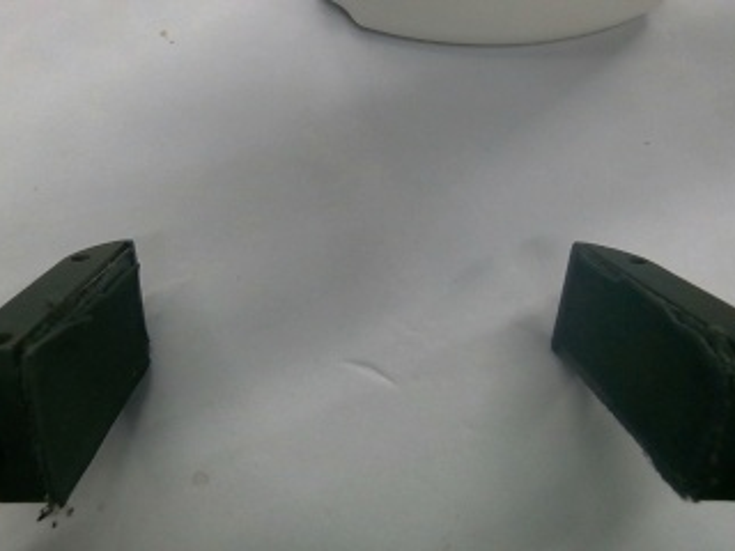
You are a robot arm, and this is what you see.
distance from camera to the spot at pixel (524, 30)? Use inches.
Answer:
approximately 5.7 inches
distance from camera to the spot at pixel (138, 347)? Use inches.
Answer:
approximately 3.6 inches
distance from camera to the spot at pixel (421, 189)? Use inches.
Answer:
approximately 4.7 inches
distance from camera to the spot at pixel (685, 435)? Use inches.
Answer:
approximately 2.6 inches
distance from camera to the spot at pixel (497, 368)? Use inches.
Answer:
approximately 4.1 inches
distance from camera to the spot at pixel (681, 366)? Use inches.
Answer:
approximately 2.6 inches
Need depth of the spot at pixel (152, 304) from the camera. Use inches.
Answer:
approximately 4.0 inches
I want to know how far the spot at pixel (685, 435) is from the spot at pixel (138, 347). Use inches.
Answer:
approximately 3.4 inches
